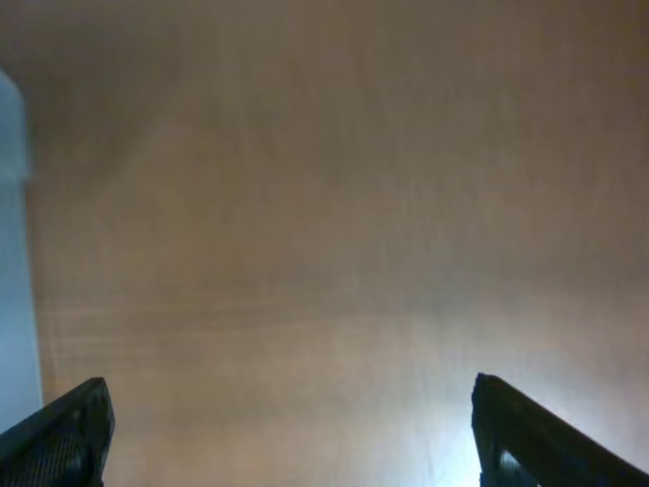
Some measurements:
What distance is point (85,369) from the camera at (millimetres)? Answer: Close to 285 mm.
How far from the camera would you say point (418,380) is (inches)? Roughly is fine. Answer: It's 12 in away.
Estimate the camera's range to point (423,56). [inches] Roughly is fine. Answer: It's roughly 12 in from the lens.
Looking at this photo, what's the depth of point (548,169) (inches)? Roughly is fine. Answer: The camera is 13 in from point (548,169).
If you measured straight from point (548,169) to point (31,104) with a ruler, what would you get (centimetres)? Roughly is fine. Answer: My estimate is 36 cm.
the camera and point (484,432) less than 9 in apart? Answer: Yes
